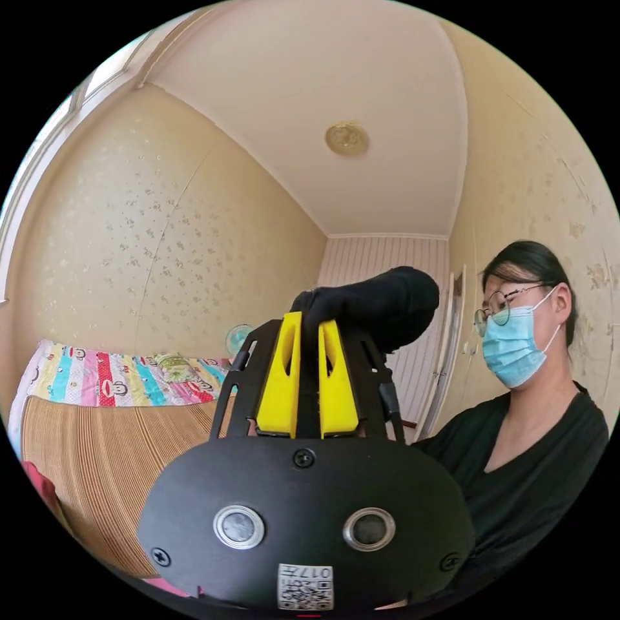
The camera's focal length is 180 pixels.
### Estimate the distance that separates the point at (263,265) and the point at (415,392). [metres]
3.01 m

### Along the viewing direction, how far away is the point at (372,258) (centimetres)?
309 cm

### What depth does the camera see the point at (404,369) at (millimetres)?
2597 mm

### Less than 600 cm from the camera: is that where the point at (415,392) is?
yes

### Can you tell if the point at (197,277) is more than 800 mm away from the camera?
yes

